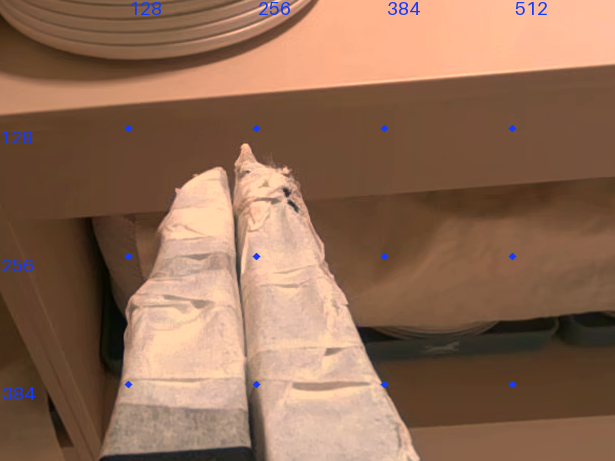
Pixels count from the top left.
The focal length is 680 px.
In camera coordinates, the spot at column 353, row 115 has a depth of 404 mm.
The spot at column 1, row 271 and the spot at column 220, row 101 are 226 mm apart.
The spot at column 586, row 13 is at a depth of 441 mm.
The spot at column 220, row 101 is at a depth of 378 mm.
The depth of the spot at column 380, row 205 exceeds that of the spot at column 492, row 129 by 237 mm.
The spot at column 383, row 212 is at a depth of 669 mm.
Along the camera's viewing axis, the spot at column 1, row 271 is 470 mm out.
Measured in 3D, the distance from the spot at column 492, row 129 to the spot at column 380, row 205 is 244 mm.
